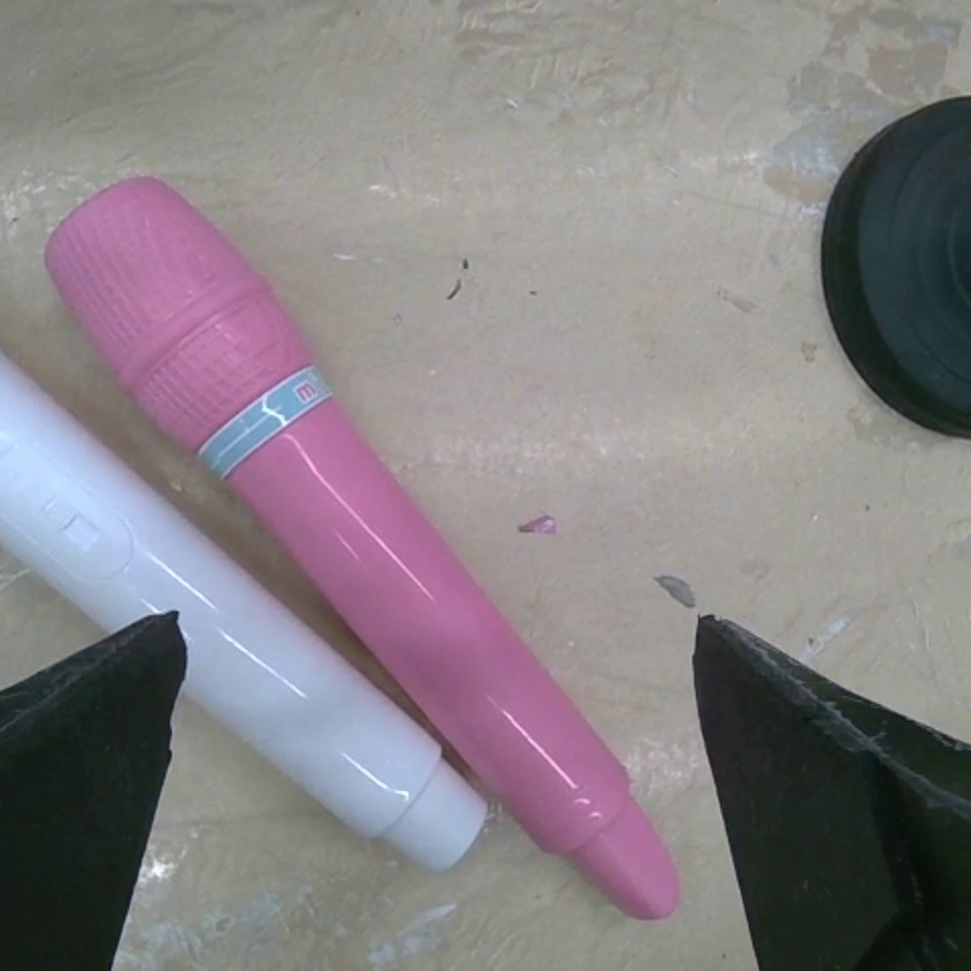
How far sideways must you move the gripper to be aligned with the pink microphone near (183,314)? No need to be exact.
left: 6 centimeters
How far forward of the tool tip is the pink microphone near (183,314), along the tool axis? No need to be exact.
about 8 centimeters
